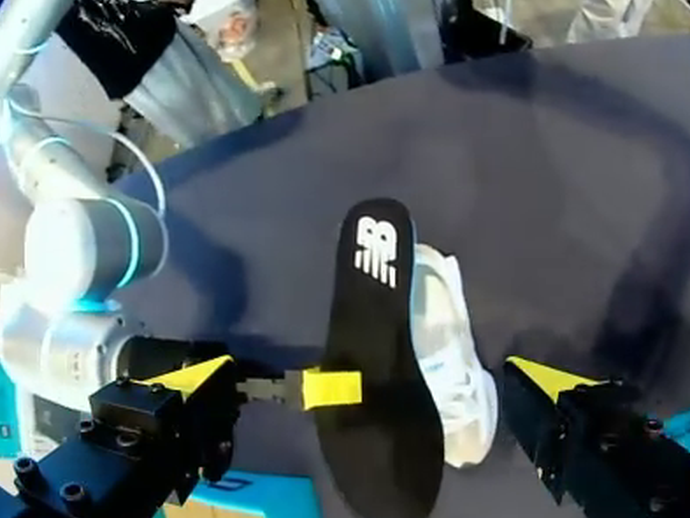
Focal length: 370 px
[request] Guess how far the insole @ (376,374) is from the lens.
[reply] 245 millimeters
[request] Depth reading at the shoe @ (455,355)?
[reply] 331 millimeters
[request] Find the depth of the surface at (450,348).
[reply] 325 millimeters
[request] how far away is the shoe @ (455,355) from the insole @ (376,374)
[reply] 120 millimeters
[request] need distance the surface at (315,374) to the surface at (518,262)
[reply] 350 millimeters
